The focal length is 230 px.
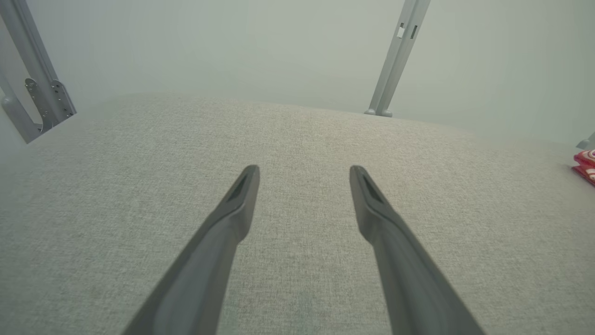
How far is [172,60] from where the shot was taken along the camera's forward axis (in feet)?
1.915

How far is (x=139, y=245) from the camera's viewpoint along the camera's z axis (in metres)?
0.160

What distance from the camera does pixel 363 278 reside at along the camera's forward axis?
0.165 meters

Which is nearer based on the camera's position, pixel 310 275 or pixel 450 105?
pixel 310 275

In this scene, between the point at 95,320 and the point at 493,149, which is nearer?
the point at 95,320

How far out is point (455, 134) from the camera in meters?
0.372

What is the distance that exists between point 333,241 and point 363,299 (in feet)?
0.150

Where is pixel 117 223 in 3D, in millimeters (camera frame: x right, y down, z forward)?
(-140, 48, 171)

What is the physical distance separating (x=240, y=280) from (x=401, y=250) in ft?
0.401

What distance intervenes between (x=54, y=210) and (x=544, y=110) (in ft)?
4.101

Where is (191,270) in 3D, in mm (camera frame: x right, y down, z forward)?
(-30, 30, 62)

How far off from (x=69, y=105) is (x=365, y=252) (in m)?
0.854

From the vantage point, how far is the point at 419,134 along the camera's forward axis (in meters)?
0.351

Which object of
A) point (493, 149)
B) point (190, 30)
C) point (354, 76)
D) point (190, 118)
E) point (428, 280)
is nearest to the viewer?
point (428, 280)

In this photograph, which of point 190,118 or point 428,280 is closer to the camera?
point 428,280

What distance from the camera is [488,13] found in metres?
0.557

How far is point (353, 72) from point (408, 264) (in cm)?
66.8

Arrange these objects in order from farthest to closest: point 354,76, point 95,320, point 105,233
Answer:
1. point 354,76
2. point 105,233
3. point 95,320

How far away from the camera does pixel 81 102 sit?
0.625 metres

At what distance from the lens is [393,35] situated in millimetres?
589

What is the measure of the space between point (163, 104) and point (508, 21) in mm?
845

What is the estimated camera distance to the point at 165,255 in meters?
0.158

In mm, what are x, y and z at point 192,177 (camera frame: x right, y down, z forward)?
(-101, 16, 217)
